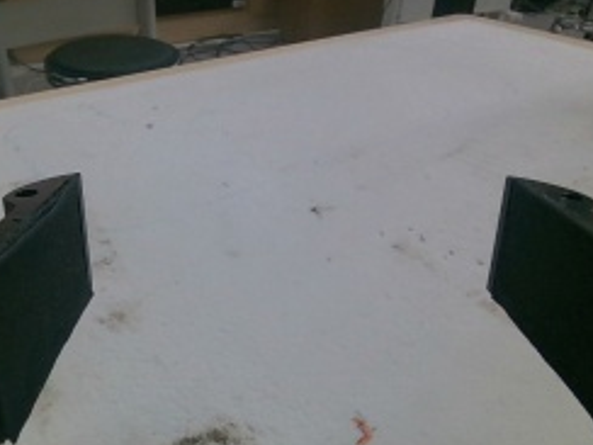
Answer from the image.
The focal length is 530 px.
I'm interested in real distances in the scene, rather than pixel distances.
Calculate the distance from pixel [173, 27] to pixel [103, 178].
Around 253.6 centimeters.
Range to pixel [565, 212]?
Approximately 9.0 centimeters.
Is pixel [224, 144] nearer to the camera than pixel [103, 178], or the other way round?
That would be pixel [103, 178].
